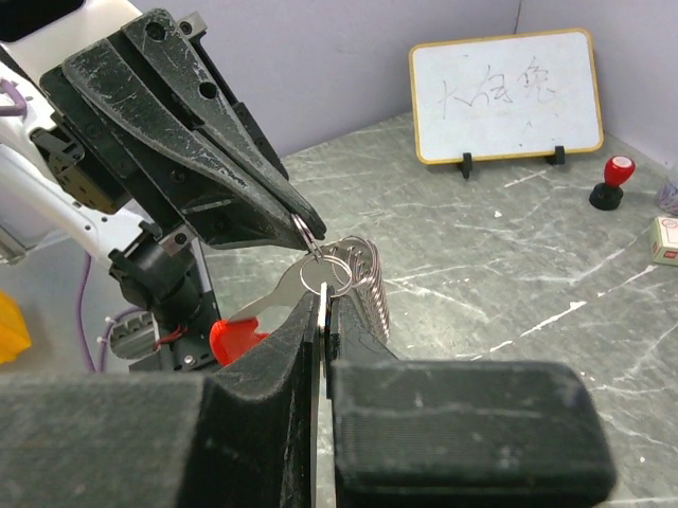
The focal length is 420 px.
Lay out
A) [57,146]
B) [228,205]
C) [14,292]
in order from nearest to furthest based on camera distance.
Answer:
[228,205] < [57,146] < [14,292]

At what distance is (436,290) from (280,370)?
49.4 centimetres

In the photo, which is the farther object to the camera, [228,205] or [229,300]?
[229,300]

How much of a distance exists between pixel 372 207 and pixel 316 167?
0.154 meters

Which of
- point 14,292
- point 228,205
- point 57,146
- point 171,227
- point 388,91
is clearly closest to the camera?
point 228,205

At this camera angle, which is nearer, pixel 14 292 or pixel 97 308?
pixel 97 308

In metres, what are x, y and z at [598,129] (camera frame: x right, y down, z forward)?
(0.407, -0.197, 0.669)

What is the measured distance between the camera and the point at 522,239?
595 mm

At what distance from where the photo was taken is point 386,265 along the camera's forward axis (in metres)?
0.592

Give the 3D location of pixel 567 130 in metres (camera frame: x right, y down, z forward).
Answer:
(0.359, -0.196, 0.673)

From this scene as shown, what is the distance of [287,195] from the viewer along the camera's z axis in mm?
164

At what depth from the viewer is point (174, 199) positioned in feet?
0.642

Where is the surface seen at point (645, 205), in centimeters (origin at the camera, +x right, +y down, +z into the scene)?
(44.0, -6.7, 60.7)

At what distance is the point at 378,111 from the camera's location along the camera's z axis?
842 mm

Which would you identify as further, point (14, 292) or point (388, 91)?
point (388, 91)

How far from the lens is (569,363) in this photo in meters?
0.471

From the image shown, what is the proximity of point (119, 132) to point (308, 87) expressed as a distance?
0.615 m

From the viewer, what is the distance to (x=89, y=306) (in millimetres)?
607

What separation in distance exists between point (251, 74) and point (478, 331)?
534 mm

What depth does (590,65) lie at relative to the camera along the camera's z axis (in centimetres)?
68.0

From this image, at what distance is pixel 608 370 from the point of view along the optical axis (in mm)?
461

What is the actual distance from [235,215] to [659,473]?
0.462 m

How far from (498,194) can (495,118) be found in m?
0.133
